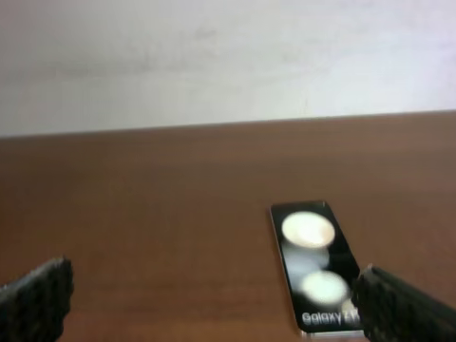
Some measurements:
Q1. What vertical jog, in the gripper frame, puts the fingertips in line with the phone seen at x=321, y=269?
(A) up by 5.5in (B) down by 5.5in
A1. B

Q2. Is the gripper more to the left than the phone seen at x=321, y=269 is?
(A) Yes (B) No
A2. A

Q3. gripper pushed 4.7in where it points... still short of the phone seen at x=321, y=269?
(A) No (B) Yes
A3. B

